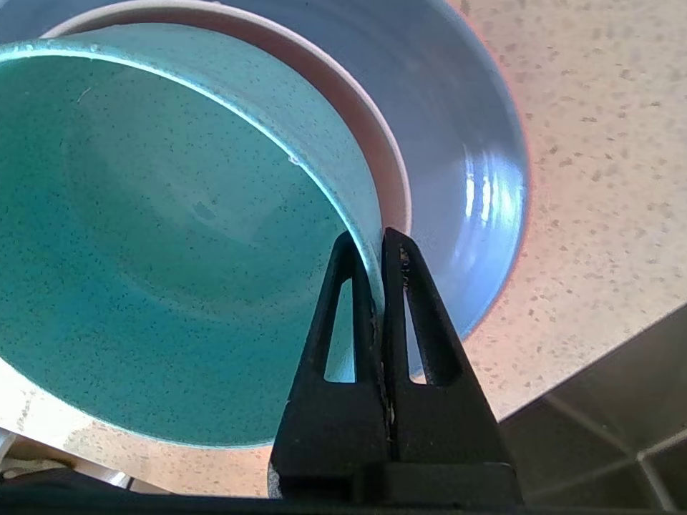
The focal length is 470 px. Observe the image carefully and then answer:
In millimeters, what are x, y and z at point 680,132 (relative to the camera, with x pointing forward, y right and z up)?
(192, 135, 50)

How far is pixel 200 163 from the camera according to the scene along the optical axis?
0.577ft

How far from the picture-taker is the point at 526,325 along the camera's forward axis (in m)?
0.25

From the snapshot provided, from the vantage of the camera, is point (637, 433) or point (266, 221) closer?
point (266, 221)

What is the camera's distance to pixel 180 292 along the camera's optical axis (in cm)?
20.0

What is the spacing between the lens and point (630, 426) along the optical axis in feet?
2.16

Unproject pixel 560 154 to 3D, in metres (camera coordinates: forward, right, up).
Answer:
(0.194, 0.089, 0.042)

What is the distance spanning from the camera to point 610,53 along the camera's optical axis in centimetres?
17.3

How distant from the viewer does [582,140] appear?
0.19m

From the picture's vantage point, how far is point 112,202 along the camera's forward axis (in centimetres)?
18.0

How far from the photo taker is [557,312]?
24.4cm

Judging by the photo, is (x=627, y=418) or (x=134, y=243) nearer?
(x=134, y=243)

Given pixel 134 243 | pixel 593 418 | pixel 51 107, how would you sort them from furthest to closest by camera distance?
1. pixel 593 418
2. pixel 134 243
3. pixel 51 107

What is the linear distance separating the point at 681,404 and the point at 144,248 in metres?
0.74

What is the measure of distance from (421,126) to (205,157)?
83mm

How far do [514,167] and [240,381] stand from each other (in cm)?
13.3

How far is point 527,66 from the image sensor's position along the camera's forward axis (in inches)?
6.84

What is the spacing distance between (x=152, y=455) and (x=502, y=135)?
0.29 meters

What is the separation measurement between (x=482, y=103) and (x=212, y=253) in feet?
0.40

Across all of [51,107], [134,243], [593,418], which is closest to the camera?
[51,107]

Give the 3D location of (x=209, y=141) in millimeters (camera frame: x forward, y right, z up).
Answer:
(169, -50, 43)

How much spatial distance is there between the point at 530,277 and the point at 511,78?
9.8 centimetres

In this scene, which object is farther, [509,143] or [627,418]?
[627,418]
